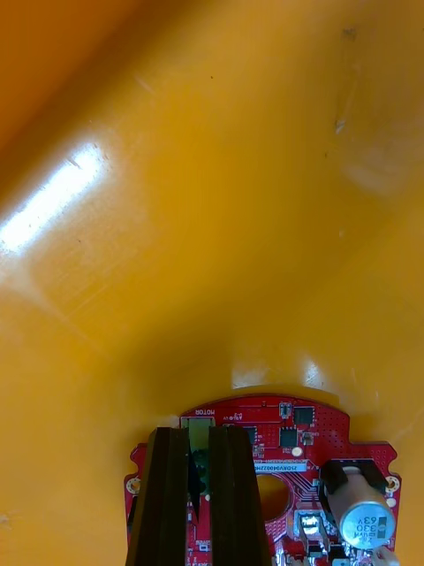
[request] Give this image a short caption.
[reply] Red circuit board on a yellow-orange surface
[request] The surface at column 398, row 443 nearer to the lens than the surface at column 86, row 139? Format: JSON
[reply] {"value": false}
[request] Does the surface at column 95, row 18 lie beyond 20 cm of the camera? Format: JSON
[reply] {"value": false}
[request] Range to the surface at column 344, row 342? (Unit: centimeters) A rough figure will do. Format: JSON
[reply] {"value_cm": 10}
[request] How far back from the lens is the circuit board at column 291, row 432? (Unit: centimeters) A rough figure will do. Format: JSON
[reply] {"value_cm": 11}
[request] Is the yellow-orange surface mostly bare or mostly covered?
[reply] Mostly bare
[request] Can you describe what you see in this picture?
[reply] A pair of dark gripper fingers is over a red circuit board with a silver cylindrical component, at the bottom of a shiny, scuffed yellow-orange surface.
